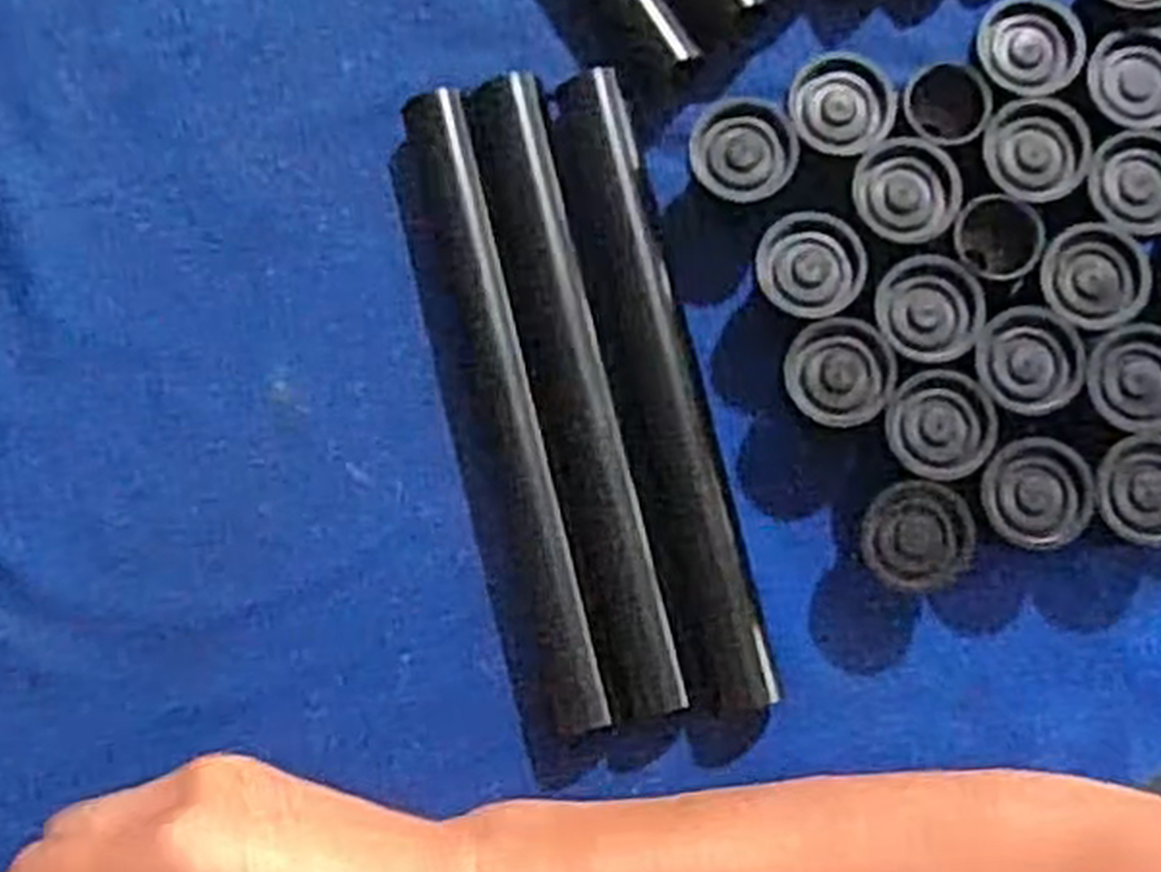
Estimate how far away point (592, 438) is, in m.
0.391
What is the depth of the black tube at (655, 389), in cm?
40.3
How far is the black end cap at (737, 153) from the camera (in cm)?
40.3
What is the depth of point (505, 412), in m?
0.396
